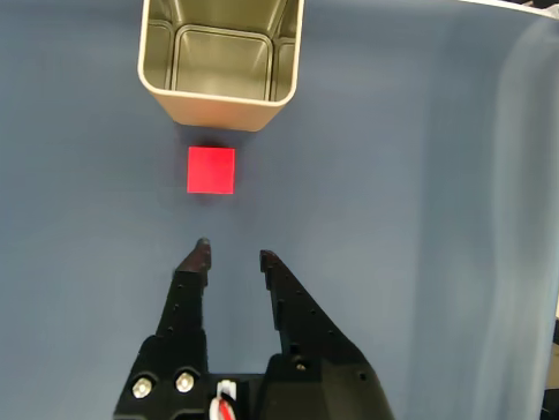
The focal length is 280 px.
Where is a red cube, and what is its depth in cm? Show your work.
Position in the image: (211, 170)
Edges: (187, 170), (234, 170)
Apparent span = 234 - 187 = 47 px
Actual span: about 3.3 cm
Depth = focal length * actual span / apparent span = 280 * 3.3 / 47 = 19.7 cm
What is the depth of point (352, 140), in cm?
22.6
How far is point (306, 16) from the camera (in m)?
0.221
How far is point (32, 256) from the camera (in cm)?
20.6
